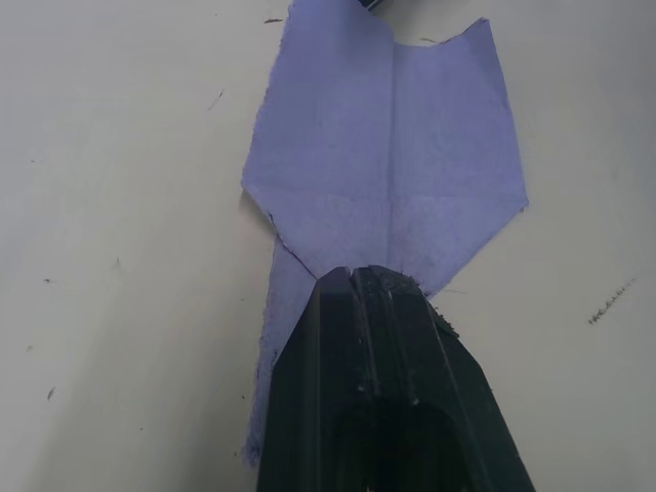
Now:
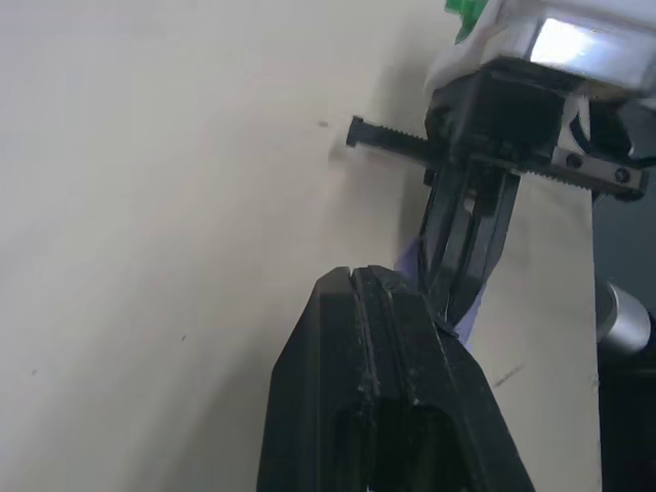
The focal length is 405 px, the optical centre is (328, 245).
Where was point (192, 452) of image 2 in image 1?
[123, 460]
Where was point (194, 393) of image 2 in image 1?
[121, 380]
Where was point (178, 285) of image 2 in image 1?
[92, 248]
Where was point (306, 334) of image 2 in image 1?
on the gripper
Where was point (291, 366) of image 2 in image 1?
on the gripper
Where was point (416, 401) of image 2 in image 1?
on the gripper
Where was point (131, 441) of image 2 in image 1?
[41, 461]
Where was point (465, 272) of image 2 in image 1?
moved
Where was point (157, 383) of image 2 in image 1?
[72, 377]
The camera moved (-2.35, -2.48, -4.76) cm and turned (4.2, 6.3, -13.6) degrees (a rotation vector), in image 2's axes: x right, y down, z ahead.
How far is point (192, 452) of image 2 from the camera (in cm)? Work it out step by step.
In image 1: (123, 460)
Lens distortion: small
With the camera's turn undone = (123, 460) rotated by (-4.2, -6.3, 13.6) degrees = (-2, 450)
Disparity in x = -2 - 192 = -194 px
Pixels from centre = -2 - 328 = -330 px
Depth = (focal length * move right - pixels from centre * move ahead) / disparity = (405 * (-2.35) - (-330) * (-4.76)) / (-194) = (-951.75 - 1570.8) / (-194) = -2522.55 / (-194) = 13.0 cm
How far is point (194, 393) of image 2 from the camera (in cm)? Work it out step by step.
In image 1: (121, 380)
Lens distortion: small
With the camera's turn undone = (121, 380) rotated by (-4.2, -6.3, 13.6) degrees = (22, 361)
Disparity in x = 22 - 194 = -172 px
Pixels from centre = 22 - 328 = -306 px
Depth = (focal length * move right - pixels from centre * move ahead) / disparity = (405 * (-2.35) - (-306) * (-4.76)) / (-172) = (-951.75 - 1456.56) / (-172) = -2408.31 / (-172) = 14.0 cm
